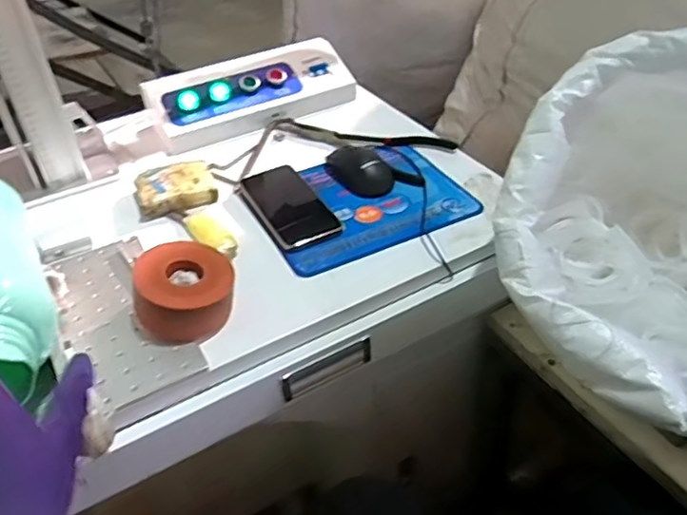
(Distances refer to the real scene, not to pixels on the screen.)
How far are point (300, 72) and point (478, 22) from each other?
0.415 metres

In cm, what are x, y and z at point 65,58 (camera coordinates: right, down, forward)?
(-98.9, -70.8, 216.7)

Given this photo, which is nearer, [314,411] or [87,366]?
[87,366]

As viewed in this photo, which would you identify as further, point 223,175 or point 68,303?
point 223,175

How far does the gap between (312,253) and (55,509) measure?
38.9 centimetres

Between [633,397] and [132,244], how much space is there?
1.829 ft

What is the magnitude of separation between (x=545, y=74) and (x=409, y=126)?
0.795ft

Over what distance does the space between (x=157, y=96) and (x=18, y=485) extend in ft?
2.129

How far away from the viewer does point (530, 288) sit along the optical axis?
54.9 cm

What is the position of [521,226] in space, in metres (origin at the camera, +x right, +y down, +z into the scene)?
(0.166, -0.029, 0.568)

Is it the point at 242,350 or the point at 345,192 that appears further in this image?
the point at 345,192

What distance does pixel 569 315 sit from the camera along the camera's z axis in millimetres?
531

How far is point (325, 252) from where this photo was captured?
70.8cm

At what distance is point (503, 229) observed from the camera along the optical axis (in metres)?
0.575

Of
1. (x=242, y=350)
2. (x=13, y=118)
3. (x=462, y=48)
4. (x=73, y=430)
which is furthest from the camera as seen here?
(x=462, y=48)

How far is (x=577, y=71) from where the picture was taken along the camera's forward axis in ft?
1.965

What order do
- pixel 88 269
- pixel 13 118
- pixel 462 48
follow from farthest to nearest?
pixel 462 48
pixel 13 118
pixel 88 269

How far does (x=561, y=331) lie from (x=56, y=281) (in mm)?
512

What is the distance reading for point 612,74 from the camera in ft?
1.976

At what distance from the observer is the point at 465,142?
118.6 centimetres

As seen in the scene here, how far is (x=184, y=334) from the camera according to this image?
24.17 inches

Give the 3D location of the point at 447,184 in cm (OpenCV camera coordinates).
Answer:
(13.6, -9.5, 79.6)

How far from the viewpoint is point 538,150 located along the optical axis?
0.579m
